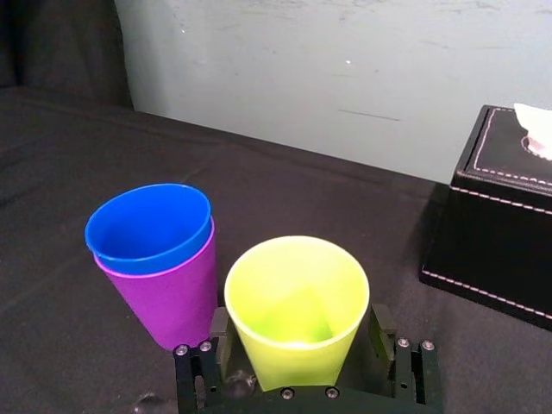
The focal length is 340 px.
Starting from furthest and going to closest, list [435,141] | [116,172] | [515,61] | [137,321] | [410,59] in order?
[435,141]
[410,59]
[515,61]
[116,172]
[137,321]

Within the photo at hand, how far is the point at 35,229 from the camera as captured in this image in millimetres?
318

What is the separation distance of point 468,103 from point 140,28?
750mm

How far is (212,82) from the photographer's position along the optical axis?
786 mm

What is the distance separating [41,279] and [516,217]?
1.103ft

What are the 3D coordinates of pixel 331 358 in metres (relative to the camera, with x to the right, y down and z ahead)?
(0.022, 0.060, 0.139)

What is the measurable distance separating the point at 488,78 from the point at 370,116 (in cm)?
19.2

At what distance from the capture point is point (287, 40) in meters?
0.635

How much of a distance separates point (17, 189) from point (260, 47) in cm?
49.5

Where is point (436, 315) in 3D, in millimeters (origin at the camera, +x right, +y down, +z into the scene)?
(108, 71, 232)

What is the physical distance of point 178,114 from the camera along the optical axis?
90.5 centimetres

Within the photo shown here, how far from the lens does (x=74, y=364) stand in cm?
21.0

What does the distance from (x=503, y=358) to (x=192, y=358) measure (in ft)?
0.608

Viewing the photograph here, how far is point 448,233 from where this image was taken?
220 millimetres

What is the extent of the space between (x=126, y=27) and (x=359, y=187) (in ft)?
2.617

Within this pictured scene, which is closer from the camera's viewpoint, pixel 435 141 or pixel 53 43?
pixel 435 141

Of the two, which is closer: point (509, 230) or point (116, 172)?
point (509, 230)

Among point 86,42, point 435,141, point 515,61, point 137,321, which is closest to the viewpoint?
point 137,321

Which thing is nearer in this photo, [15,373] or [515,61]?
[15,373]

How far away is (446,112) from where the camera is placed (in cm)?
55.4

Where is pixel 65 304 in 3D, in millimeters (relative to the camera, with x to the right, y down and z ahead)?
(-158, 67, 248)

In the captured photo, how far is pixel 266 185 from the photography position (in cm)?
36.6

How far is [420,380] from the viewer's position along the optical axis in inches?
5.49
